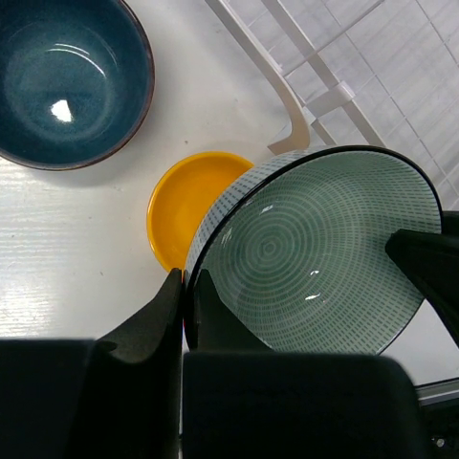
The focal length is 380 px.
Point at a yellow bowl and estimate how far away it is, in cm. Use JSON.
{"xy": [184, 195], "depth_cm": 32.4}
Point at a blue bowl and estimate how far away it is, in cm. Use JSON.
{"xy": [48, 80], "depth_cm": 30.8}
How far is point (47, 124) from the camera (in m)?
0.311
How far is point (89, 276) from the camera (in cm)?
33.3
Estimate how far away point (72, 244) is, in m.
0.327
